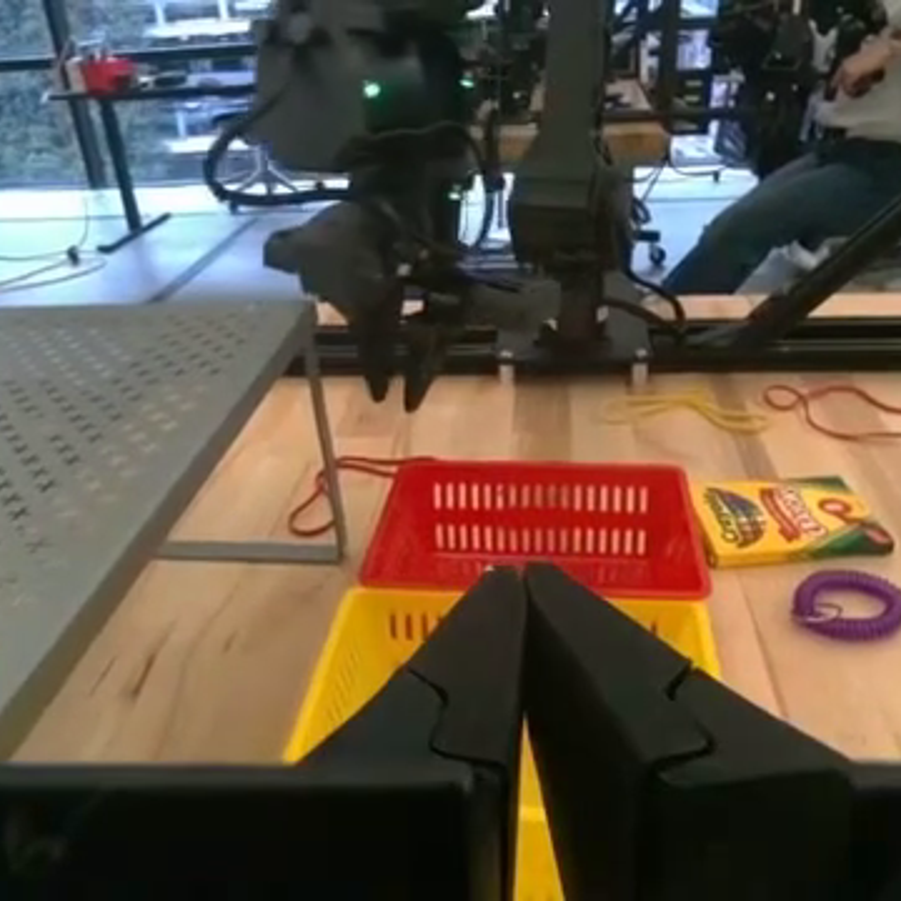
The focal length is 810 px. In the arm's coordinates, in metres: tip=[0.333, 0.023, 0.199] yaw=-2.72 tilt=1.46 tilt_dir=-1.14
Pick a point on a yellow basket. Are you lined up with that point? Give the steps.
Yellow basket: at (384, 624)
Spot straight below the gripper: below the image
Gap right in the image ≈ -0.053 m
Gap up in the image ≈ 0.199 m
Image right, in the arm's axes = (cos(yaw), sin(yaw)) = (cos(-2.72), sin(-2.72)) = (-0.912, -0.409)
Image up, in the arm's axes = (-sin(yaw), cos(yaw)) = (0.409, -0.912)
Move = gap right × image right + gap up × image up = -0.053 × (-0.912, -0.409) + 0.199 × (0.409, -0.912) = (0.130, -0.160) m
Goal = tip + move = (0.333, 0.023) + (0.130, -0.160) = (0.463, -0.137) m
Distance to move = √(0.130² + (-0.160)²) = 0.206 m
Lined up (within 0.02 m)? 0.206 ≥ 0.02, so no
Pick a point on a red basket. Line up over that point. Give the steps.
Red basket: at (594, 516)
Spot straight below the gripper: below the image
Gap right in the image ≈ 0.055 m
Gap up in the image ≈ 0.295 m
Image right, in the arm's axes = (cos(yaw), sin(yaw)) = (cos(-2.72), sin(-2.72)) = (-0.912, -0.409)
Image up, in the arm's axes = (-sin(yaw), cos(yaw)) = (0.409, -0.912)
Move = gap right × image right + gap up × image up = 0.055 × (-0.912, -0.409) + 0.295 × (0.409, -0.912) = (0.070, -0.292) m
Goal = tip + move = (0.333, 0.023) + (0.070, -0.292) = (0.403, -0.269) m
Distance to move = √(0.070² + (-0.292)²) = 0.300 m
Already lined up (within 0.02 m)? 0.300 ≥ 0.02, so no
